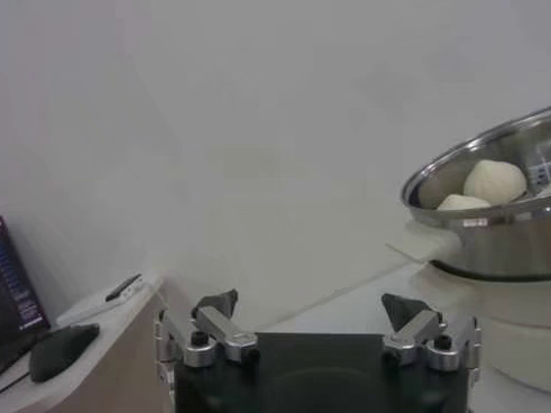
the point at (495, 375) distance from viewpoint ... 40.6 cm
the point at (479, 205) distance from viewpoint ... 39.9 cm
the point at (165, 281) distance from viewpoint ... 77.1 cm
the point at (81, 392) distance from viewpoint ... 50.2 cm
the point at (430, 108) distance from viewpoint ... 65.7 cm
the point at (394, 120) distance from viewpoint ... 66.7 cm
